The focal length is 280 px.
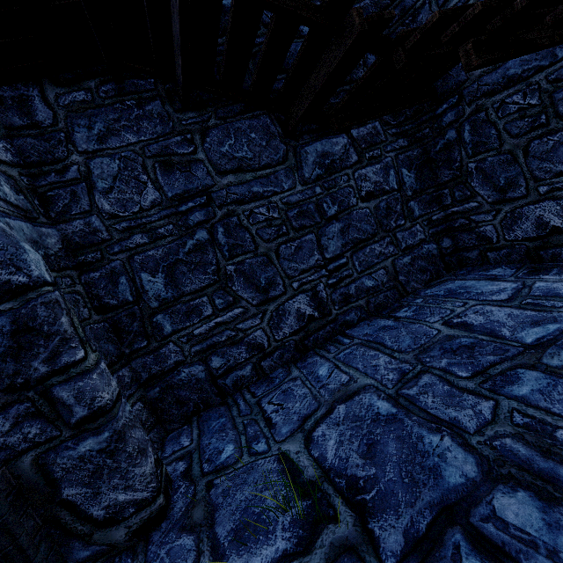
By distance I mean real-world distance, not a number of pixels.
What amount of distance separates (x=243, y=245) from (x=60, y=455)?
3001mm

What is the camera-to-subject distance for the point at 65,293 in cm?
311

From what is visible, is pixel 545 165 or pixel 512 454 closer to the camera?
pixel 512 454

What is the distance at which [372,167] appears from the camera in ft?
16.0

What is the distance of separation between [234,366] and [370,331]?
2.17 metres

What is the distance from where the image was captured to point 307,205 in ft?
14.8

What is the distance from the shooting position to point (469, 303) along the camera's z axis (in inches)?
157

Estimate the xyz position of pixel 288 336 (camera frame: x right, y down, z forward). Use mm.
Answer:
(105, 874, 4477)

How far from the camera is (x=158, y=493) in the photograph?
2.52m

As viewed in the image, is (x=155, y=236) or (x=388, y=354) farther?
(x=155, y=236)

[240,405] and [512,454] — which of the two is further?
[240,405]

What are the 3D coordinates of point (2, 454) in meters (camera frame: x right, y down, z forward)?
(-2.07, 1.28, 2.09)

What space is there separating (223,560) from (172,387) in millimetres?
2350

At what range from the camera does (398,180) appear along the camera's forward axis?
5055 mm

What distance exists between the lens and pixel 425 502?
70.7 inches

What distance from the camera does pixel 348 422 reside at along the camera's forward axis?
2.73 m

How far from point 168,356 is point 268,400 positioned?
1525 mm

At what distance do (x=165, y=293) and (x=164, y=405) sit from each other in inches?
60.5

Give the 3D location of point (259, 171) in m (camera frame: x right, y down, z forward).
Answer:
(-0.34, -1.67, 4.27)

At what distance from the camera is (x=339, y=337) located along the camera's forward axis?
466cm

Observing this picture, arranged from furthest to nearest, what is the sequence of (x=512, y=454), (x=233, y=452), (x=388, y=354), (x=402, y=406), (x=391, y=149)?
(x=391, y=149), (x=388, y=354), (x=233, y=452), (x=402, y=406), (x=512, y=454)

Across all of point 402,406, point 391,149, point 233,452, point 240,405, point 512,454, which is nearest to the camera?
point 512,454

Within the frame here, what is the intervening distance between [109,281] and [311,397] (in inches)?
117
